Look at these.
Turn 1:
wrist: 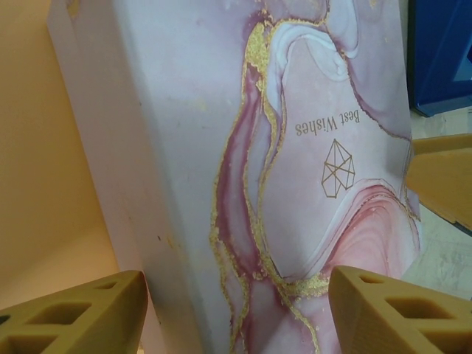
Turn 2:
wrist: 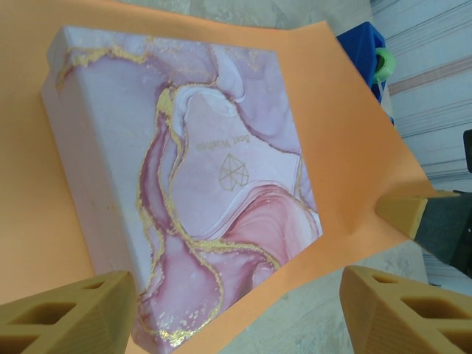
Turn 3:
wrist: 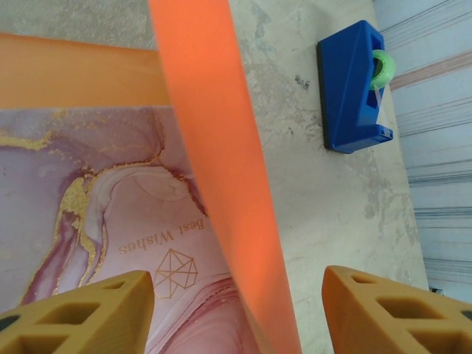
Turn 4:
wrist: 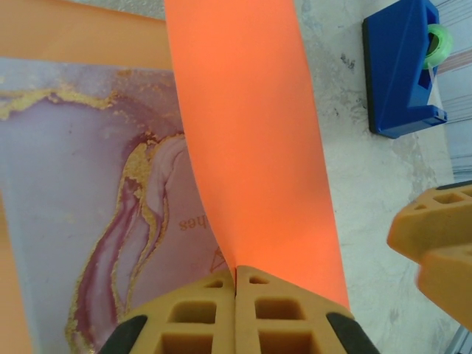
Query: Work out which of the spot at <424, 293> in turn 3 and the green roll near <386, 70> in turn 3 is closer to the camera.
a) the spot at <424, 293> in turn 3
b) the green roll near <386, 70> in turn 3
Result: a) the spot at <424, 293> in turn 3
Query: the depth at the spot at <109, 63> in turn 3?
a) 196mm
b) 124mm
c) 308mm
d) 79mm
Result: a) 196mm
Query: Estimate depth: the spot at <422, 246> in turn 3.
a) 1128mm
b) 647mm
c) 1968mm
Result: b) 647mm
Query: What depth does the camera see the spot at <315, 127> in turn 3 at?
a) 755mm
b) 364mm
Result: b) 364mm
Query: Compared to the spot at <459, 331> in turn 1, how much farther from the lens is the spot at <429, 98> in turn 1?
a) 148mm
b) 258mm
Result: b) 258mm
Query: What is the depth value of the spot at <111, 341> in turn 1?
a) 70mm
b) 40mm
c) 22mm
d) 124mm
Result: a) 70mm
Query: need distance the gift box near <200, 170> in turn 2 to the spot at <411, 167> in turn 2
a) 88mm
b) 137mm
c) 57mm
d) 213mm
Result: d) 213mm
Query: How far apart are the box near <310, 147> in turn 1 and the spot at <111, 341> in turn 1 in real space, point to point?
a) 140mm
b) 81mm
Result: b) 81mm
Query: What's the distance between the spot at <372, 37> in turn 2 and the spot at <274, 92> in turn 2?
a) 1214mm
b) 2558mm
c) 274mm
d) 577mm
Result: c) 274mm
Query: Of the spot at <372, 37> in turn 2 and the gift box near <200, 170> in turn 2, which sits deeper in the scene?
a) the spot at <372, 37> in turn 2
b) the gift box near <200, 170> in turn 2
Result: a) the spot at <372, 37> in turn 2
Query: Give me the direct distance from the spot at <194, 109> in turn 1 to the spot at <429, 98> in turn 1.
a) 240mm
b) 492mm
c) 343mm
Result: c) 343mm
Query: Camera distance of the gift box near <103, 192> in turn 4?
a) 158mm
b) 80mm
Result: a) 158mm
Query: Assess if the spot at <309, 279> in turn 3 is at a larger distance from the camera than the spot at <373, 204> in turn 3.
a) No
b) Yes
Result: a) No
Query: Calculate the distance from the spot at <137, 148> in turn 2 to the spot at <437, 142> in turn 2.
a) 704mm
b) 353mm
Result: a) 704mm
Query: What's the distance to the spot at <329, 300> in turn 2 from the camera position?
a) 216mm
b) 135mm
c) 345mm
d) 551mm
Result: c) 345mm
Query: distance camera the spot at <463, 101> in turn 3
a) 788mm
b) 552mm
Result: b) 552mm
